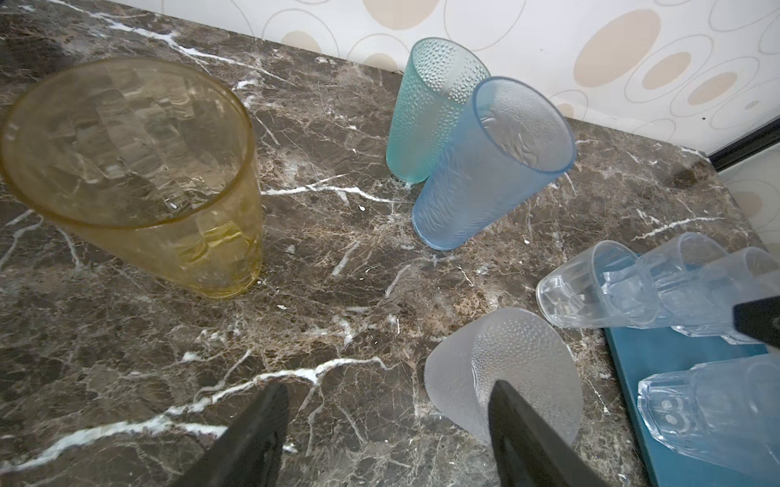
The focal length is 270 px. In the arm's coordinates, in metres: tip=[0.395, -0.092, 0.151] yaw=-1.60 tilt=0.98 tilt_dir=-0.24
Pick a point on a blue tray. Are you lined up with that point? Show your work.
Blue tray: pixel (656, 350)
Spot straight below the gripper: (335, 395)
Offset right in the picture ≈ 0.371 m
Offset up in the picture ≈ 0.040 m
Picture right, in the arm's axes = (cos(yaw), sin(yaw)) = (cos(-1.60), sin(-1.60)) = (-0.029, -1.000)
Picture up, in the arm's axes = (-sin(yaw), cos(yaw)) = (1.000, -0.029)
Move = offset right × picture right + offset up × picture up = 0.371 × (-0.029, -1.000) + 0.040 × (1.000, -0.029) = (0.029, -0.372) m
New position = tip + move = (0.395, -0.092) + (0.029, -0.372) = (0.424, -0.464) m
Length of the move = √(0.029² + (-0.372)²) = 0.373 m
Lined up (within 0.02 m)? 0.373 ≥ 0.02, so no
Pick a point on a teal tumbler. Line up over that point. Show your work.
Teal tumbler: pixel (445, 72)
Spot straight below the gripper: (335, 395)
Offset right in the picture ≈ 0.073 m
Offset up in the picture ≈ 0.263 m
Picture right, in the arm's axes = (cos(yaw), sin(yaw)) = (cos(-1.60), sin(-1.60)) = (-0.029, -1.000)
Picture up, in the arm's axes = (-sin(yaw), cos(yaw)) = (1.000, -0.029)
Move = offset right × picture right + offset up × picture up = 0.073 × (-0.029, -1.000) + 0.263 × (1.000, -0.029) = (0.261, -0.081) m
New position = tip + move = (0.395, -0.092) + (0.261, -0.081) = (0.656, -0.173) m
Length of the move = √(0.261² + (-0.081)²) = 0.273 m
Lined up already (within 0.02 m)? 0.273 ≥ 0.02, so no
